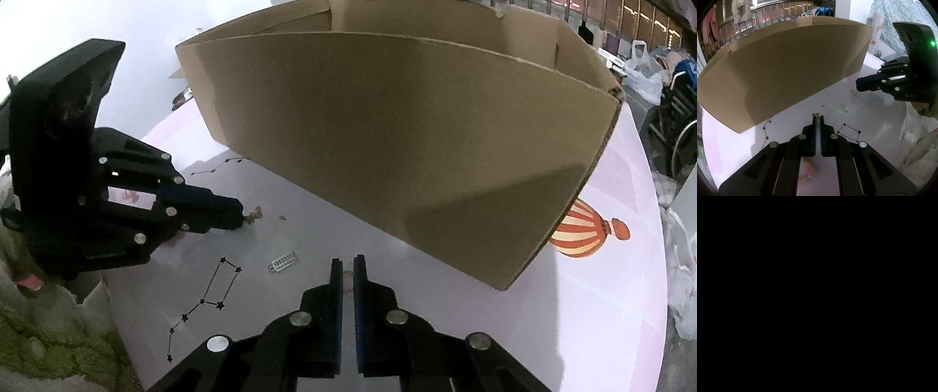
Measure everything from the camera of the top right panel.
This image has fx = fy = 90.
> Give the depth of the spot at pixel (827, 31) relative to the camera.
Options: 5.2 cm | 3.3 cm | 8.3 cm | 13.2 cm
8.3 cm
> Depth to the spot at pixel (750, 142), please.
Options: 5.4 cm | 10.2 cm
10.2 cm
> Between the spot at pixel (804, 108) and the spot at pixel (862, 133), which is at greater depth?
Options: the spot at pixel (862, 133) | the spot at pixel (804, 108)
the spot at pixel (804, 108)
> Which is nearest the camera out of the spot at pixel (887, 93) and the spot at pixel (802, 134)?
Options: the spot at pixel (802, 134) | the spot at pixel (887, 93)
the spot at pixel (802, 134)
